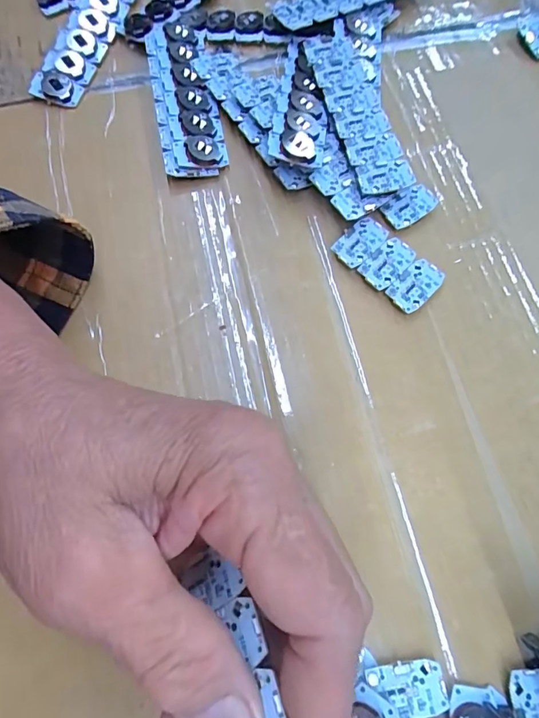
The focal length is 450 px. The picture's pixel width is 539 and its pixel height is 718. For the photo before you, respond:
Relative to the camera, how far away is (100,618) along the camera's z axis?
9.8 centimetres

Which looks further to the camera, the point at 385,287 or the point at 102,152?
the point at 102,152

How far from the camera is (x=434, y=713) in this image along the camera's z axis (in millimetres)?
164

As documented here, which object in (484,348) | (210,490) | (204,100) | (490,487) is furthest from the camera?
(204,100)

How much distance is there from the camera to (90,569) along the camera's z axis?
0.10 metres

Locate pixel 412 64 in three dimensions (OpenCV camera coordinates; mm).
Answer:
(91, -187, 285)

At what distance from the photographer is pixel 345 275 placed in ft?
0.77

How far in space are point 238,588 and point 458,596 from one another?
0.340 feet

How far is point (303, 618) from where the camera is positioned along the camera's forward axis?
10.4 cm

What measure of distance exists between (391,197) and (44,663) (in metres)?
0.26

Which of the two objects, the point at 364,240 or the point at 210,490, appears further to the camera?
the point at 364,240

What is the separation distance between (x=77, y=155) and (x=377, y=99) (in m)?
0.17

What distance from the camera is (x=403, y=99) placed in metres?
0.27

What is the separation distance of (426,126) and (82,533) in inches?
10.79

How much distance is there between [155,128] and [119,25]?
0.09m

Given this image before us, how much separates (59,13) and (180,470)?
0.34 metres

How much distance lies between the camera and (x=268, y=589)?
10.5cm

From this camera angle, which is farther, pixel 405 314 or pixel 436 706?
pixel 405 314

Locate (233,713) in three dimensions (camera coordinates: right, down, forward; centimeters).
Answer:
(-0.9, 8.5, 10.8)

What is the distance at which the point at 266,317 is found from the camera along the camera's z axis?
22.3cm

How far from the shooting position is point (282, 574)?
0.10 metres

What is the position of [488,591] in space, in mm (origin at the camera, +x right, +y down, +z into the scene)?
(89, 95, 183)

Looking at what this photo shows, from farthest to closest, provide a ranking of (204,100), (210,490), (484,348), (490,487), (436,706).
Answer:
(204,100) → (484,348) → (490,487) → (436,706) → (210,490)
